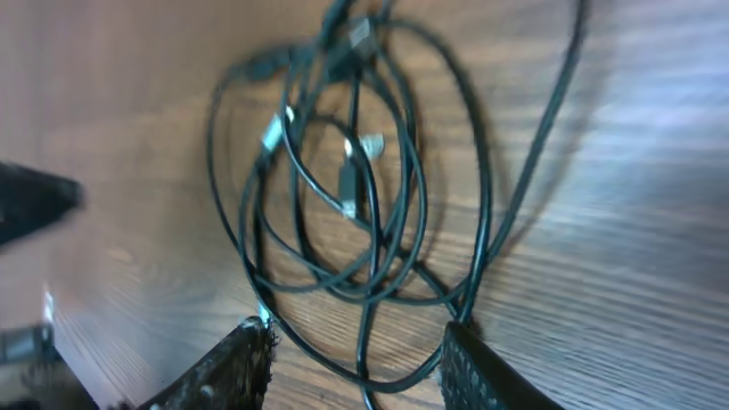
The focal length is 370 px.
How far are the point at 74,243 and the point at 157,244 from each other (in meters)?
0.35

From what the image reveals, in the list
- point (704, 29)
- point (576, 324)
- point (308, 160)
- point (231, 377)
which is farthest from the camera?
point (308, 160)

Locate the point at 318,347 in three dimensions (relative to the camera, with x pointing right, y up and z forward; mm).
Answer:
(-27, -92, 234)

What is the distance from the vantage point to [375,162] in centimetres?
19.8

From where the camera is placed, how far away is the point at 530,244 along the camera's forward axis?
0.15m

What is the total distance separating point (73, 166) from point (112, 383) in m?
0.34

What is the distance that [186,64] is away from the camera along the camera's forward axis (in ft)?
1.07

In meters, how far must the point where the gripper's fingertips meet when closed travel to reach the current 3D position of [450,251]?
0.09

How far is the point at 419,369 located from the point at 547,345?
0.210ft

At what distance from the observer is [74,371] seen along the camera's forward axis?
655 mm

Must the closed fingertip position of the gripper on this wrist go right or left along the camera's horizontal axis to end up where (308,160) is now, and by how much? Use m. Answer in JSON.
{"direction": "left", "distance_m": 0.033}

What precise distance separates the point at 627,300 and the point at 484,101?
0.303ft

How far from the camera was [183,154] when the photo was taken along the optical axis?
338 mm

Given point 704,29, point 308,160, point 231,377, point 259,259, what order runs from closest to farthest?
point 231,377 → point 704,29 → point 308,160 → point 259,259

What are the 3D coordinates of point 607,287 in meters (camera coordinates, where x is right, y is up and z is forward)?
(0.089, -0.031, 0.133)

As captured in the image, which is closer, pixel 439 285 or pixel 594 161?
pixel 594 161

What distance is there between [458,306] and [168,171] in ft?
1.02

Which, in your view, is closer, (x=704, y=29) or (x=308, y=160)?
(x=704, y=29)

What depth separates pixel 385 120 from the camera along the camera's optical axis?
192 mm

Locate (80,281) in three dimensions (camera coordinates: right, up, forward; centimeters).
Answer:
(-45.7, -12.8, 59.5)

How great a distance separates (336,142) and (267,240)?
0.310ft

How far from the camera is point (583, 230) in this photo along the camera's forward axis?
13.7 cm

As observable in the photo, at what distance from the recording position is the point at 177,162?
0.35m

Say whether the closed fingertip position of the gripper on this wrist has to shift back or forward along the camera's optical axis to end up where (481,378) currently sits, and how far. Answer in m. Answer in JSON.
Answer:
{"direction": "back", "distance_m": 0.029}

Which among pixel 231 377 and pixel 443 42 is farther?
pixel 443 42

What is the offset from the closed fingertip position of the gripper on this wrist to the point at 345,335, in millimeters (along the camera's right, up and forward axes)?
(-9, -43, 123)

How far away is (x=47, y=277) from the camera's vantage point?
748 mm
